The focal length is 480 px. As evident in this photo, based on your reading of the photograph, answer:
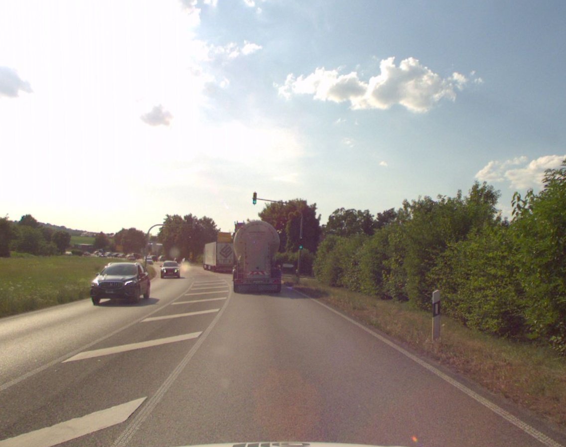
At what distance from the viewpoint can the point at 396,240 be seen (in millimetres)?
19266

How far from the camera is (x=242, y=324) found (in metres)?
12.1

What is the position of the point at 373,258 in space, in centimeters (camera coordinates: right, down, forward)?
(397, 157, 2150)

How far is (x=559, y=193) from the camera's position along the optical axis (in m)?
8.25

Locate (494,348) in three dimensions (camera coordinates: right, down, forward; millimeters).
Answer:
(3819, 2259, 8807)

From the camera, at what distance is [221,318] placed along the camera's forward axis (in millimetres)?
13433

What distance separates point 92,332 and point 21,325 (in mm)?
2560

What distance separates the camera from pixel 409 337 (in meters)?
9.36

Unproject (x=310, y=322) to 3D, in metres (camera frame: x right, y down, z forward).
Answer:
(0.68, 2.55, 12.35)

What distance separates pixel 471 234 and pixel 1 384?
1270 centimetres

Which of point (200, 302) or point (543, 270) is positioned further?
point (200, 302)

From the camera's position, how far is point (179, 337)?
388 inches

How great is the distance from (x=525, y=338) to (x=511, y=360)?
6.49 ft

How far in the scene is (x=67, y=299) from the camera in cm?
1998

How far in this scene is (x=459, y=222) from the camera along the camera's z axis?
1551 centimetres

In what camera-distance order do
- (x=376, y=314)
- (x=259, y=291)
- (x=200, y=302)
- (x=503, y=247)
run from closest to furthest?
(x=503, y=247), (x=376, y=314), (x=200, y=302), (x=259, y=291)

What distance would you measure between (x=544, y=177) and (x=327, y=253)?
2768 centimetres

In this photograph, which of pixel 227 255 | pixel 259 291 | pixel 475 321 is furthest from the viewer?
pixel 227 255

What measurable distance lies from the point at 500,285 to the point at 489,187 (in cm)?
1495

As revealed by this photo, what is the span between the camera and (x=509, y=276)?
401 inches

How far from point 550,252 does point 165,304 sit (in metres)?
13.3

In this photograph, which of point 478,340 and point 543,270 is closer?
point 543,270

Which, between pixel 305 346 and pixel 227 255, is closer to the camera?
pixel 305 346
